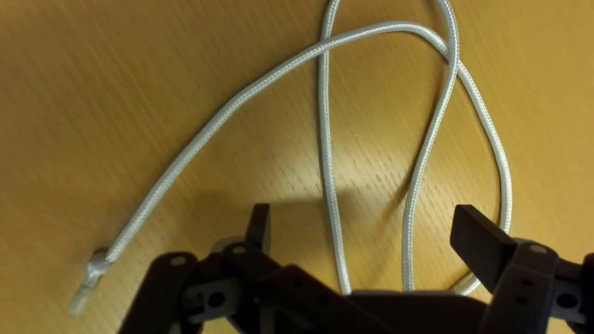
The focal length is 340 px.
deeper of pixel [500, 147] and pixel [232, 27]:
pixel [500, 147]
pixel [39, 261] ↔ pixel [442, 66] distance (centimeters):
26
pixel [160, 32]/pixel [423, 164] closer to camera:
pixel [160, 32]
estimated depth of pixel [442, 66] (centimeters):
23
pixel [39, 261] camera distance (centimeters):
17
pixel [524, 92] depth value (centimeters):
25
